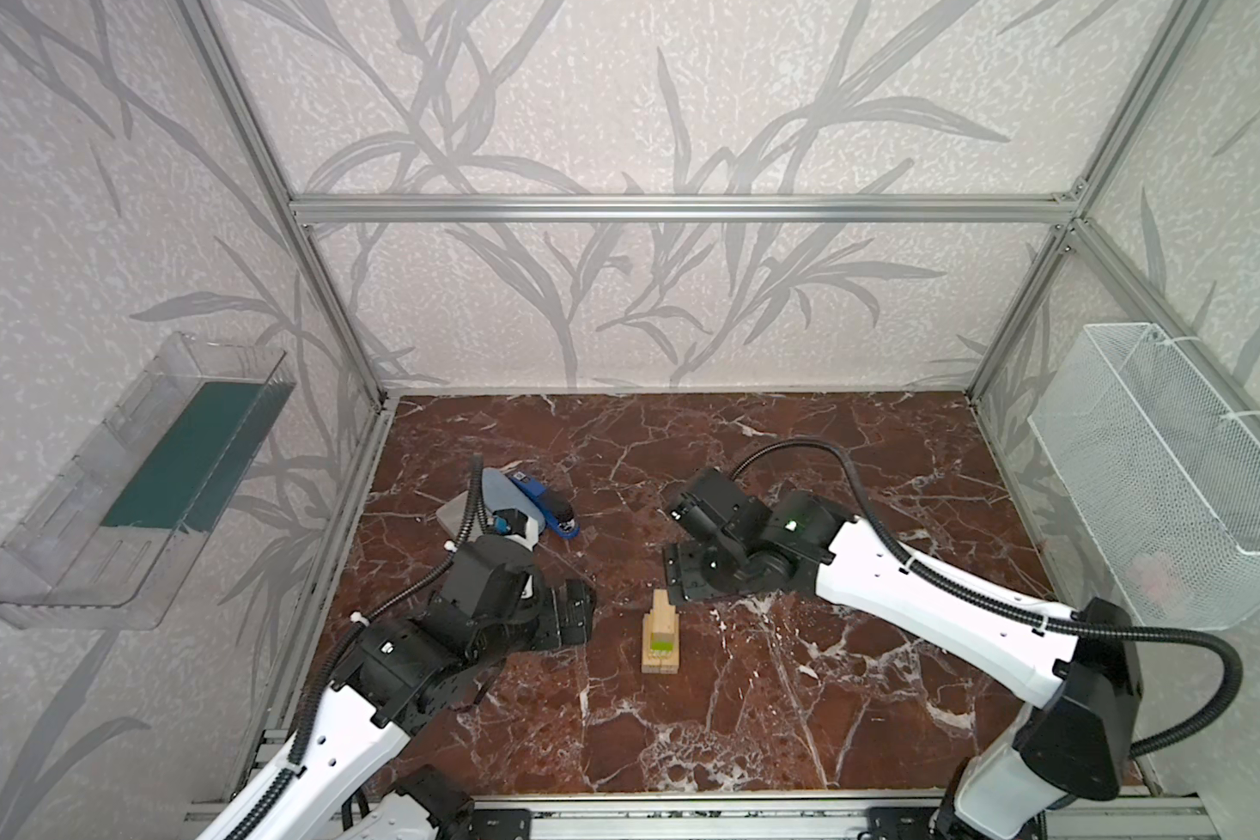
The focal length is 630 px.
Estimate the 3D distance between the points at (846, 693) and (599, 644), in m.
0.351
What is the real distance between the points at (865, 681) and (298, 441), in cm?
94.9
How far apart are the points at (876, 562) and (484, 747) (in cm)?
59.6
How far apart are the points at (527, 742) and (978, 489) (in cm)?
84.3
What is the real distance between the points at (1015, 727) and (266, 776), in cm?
58.9
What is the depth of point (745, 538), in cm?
58.0
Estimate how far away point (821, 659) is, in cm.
90.3
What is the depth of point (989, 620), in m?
0.458
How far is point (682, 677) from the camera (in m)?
0.888
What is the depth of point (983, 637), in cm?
46.1
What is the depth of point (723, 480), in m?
0.599
